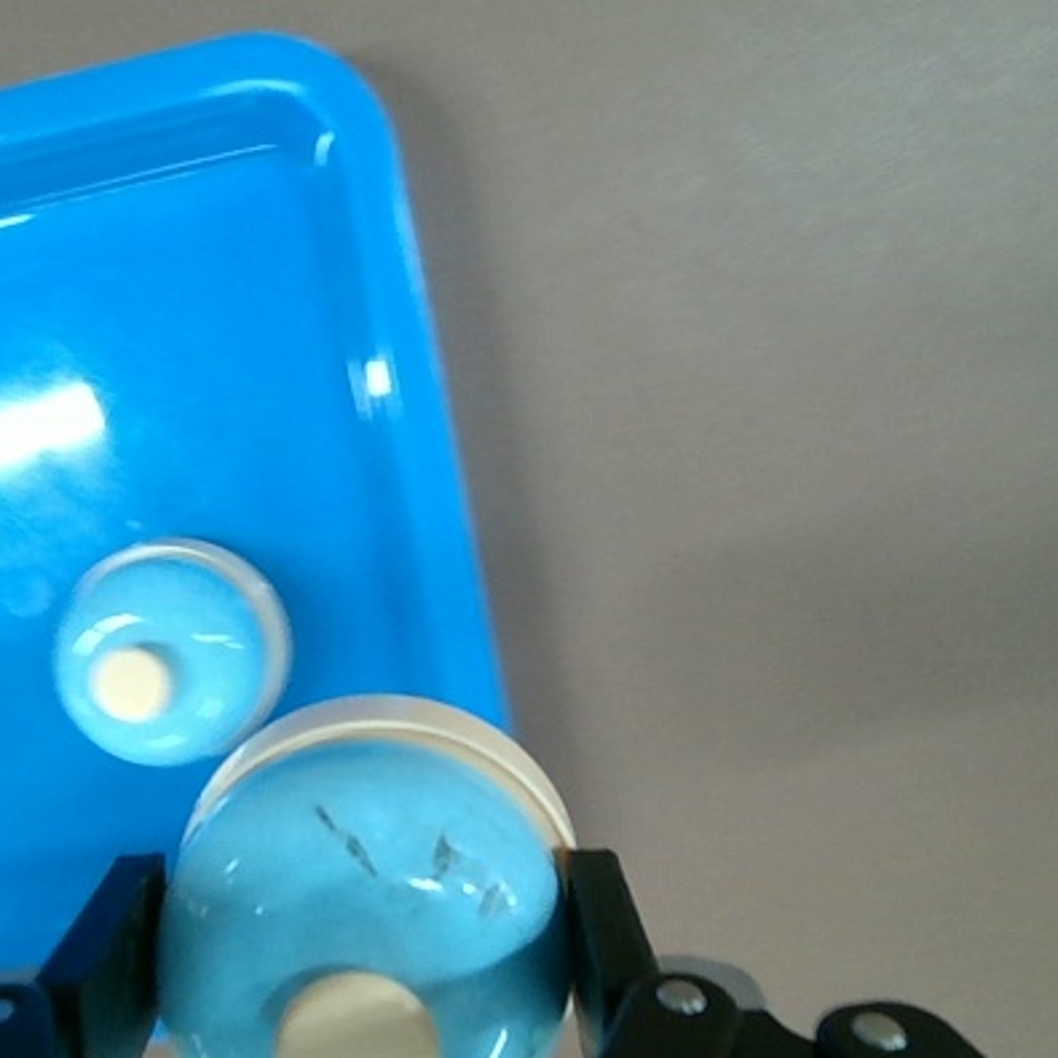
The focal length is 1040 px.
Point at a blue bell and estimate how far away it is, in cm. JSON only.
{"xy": [354, 962], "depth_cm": 12.7}
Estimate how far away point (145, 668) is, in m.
0.26
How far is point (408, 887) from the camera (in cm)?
12.9
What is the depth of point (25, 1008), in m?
0.11
